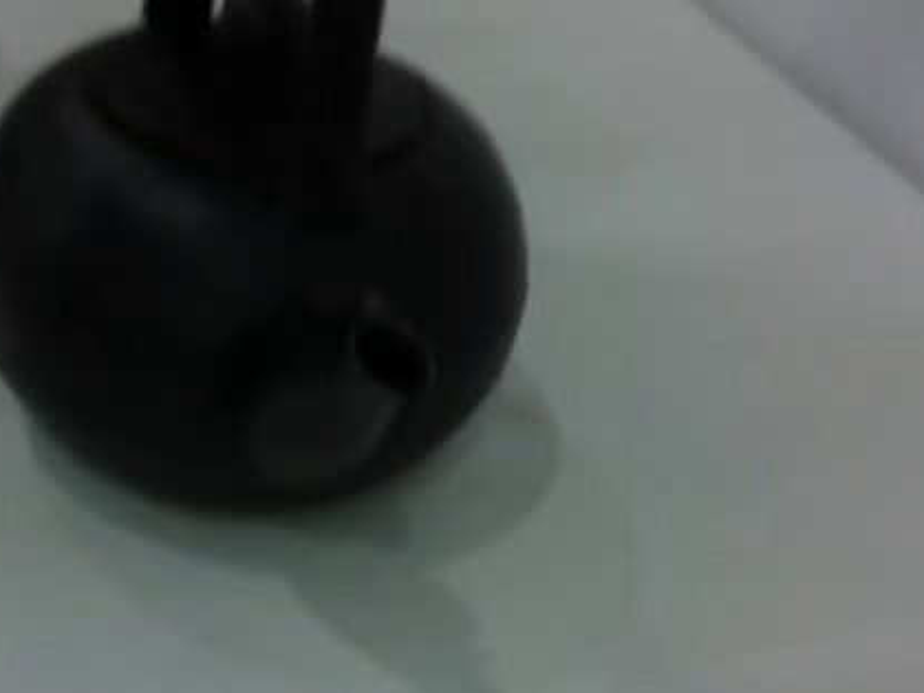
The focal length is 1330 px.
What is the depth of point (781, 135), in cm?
51.0
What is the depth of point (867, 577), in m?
0.327
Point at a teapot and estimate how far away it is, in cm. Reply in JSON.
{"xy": [241, 285], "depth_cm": 25.9}
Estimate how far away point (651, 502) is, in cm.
34.0
